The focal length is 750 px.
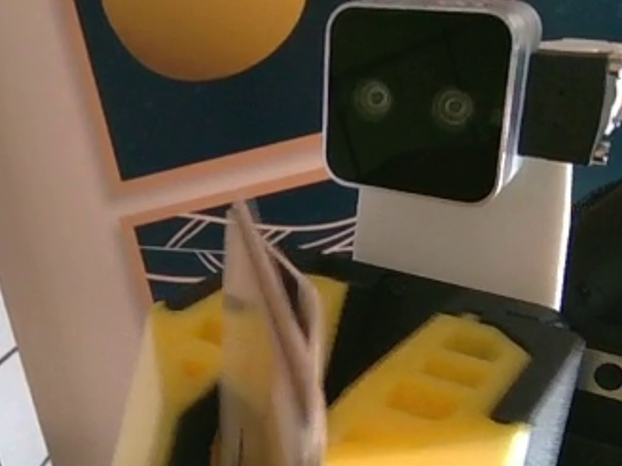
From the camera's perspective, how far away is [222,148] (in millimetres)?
673

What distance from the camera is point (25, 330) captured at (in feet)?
2.182

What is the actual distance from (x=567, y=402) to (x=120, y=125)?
1.922 ft

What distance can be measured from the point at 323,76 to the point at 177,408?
1.923 ft

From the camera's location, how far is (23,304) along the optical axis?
2.177 feet

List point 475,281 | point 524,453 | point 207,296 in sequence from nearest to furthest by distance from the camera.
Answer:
point 524,453, point 207,296, point 475,281

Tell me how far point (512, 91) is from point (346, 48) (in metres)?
0.038

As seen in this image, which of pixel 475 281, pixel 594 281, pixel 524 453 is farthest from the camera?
pixel 594 281

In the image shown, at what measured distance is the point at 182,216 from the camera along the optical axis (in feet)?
2.223

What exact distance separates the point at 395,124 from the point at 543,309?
53mm

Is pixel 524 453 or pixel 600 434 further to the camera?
pixel 600 434

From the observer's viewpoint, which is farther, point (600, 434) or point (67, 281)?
point (67, 281)

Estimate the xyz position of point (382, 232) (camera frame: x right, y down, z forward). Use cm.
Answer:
(1.7, 0.0, 18.4)

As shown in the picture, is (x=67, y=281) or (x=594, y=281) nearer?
(x=594, y=281)

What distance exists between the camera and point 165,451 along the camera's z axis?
107 mm

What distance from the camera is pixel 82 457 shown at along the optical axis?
27.24 inches

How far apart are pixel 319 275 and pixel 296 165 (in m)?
0.508

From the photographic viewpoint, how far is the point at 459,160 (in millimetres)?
168

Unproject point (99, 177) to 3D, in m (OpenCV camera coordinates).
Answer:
(-0.191, -0.051, 0.666)

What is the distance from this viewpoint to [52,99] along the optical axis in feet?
2.147

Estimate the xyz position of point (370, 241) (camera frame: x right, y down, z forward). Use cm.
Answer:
(1.4, 0.2, 18.6)

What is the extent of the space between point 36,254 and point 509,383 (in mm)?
613

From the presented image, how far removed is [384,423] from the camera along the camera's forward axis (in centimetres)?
10.7
